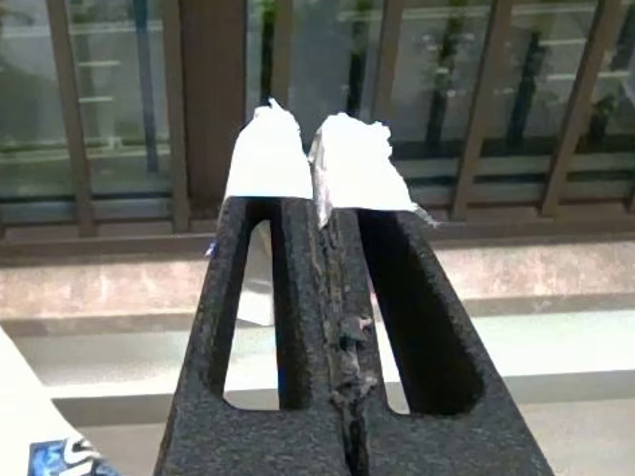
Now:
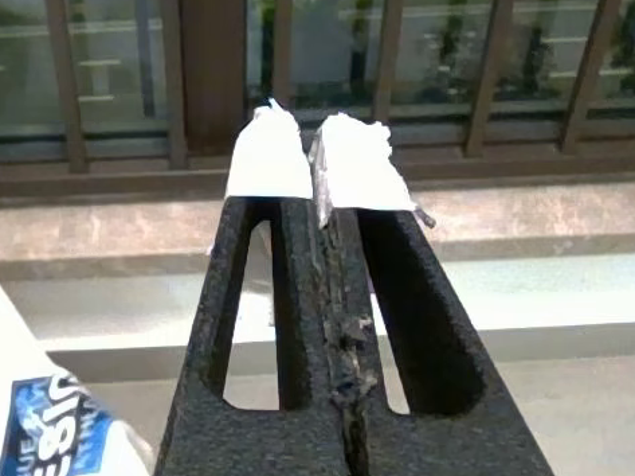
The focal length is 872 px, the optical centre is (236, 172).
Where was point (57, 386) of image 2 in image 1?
[71, 450]
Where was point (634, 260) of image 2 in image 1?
[609, 314]
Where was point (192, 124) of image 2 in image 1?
[195, 190]
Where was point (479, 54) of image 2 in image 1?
[463, 127]
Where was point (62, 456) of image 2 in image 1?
out of view
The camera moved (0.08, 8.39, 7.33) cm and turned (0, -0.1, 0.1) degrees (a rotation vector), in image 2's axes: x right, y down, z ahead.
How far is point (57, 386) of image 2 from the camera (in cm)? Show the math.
Same point in image 1: (71, 450)
Lens distortion: small
Without the rotation = (71, 450) rotated by (0, 0.1, -0.1) degrees = (73, 450)
Parallax in y = 450 - 386 = 64 px
Pixels from centre = 450 - 172 = 278 px
Depth = (focal length * move down - pixels from centre * move ahead) / parallax = (872 * 8.39 - 278 * 7.33) / 64 = (7316.08 - 2037.74) / 64 = 5278.34 / 64 = 82.5 cm
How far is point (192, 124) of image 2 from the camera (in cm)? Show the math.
Same point in image 1: (195, 190)
Lens distortion: small
Without the rotation = (195, 190) rotated by (0, 0.1, -0.1) degrees = (197, 190)
Parallax in y = 190 - 124 = 66 px
Pixels from centre = 190 - 172 = 18 px
Depth = (focal length * move down - pixels from centre * move ahead) / parallax = (872 * 8.39 - 18 * 7.33) / 66 = (7316.08 - 131.94) / 66 = 7184.14 / 66 = 108.9 cm
